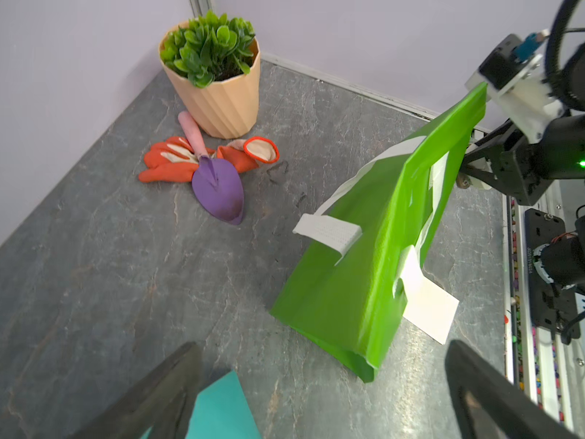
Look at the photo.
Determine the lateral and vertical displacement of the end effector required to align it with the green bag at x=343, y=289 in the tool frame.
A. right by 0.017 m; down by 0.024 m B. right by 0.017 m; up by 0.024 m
A
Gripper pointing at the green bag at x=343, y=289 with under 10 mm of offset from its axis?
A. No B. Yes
A
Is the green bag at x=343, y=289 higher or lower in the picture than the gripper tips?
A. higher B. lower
A
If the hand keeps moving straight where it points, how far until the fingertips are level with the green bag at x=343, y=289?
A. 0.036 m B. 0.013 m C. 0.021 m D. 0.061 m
D
